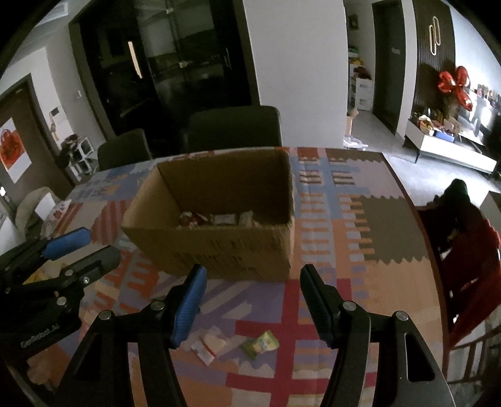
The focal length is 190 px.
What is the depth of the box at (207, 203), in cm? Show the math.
Physical span ≈ 18.2 cm
Endpoints: (207, 155), (207, 271)
Span in the image = 271 - 155 = 116 px
Distance from the camera = focal length * physical span / span in the image = 190 * 18.2 / 116 = 29.8 cm
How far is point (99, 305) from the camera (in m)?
0.290
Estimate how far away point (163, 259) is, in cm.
27.7
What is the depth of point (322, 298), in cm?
7.9
